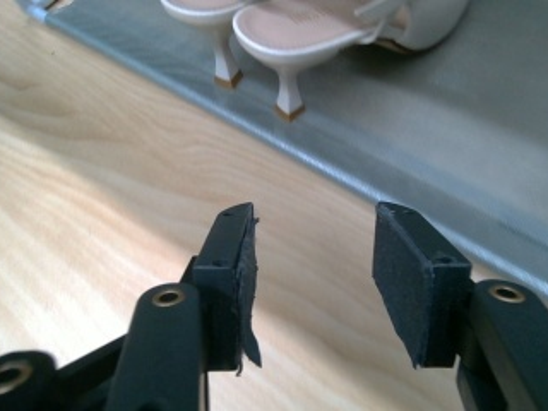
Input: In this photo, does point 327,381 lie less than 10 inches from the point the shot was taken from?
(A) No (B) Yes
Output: B
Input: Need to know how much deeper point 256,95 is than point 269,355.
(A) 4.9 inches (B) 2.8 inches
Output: B
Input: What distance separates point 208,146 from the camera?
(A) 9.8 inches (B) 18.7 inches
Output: A
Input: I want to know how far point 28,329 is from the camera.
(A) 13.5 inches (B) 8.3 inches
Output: B
